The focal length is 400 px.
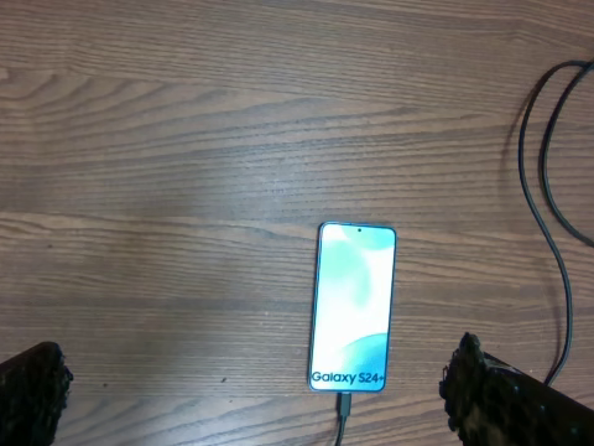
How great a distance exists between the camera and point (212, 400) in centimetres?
36.2

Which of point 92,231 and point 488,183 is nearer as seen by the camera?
point 92,231

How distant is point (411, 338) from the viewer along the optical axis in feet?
1.334

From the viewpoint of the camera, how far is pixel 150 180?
349mm

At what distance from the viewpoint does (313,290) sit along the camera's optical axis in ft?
1.257

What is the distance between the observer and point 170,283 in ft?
1.158

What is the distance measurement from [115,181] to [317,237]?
0.190m

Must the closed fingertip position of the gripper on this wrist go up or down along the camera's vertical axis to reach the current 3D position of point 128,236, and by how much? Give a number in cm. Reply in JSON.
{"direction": "up", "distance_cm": 2.2}

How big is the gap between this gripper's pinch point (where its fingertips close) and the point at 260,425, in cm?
31.9

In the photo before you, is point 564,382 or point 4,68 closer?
point 4,68

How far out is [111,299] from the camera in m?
0.341

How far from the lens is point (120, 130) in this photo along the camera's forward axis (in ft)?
1.126

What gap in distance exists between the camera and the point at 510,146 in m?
0.431

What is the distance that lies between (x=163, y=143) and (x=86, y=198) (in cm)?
8.4

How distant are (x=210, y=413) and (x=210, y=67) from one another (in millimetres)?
316

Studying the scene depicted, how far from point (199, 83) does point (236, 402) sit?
0.964ft

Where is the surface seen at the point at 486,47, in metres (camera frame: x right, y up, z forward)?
(0.193, 0.179, 0.426)

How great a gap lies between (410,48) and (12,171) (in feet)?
1.264

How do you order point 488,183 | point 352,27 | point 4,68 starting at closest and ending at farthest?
1. point 4,68
2. point 352,27
3. point 488,183

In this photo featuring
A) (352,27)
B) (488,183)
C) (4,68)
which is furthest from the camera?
(488,183)

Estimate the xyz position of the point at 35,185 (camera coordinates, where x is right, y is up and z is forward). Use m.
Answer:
(-0.225, 0.033, 0.327)

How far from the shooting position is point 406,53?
405mm

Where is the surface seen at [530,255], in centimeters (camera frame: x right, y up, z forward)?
(24.1, -3.4, 43.7)

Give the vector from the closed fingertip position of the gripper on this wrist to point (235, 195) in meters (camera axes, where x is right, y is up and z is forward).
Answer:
(-0.048, 0.059, 0.271)

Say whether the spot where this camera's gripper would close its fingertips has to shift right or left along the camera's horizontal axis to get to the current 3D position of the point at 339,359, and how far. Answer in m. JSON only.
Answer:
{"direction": "right", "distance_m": 0.048}

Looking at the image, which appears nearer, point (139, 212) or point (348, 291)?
point (139, 212)

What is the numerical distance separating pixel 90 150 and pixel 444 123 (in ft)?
1.109
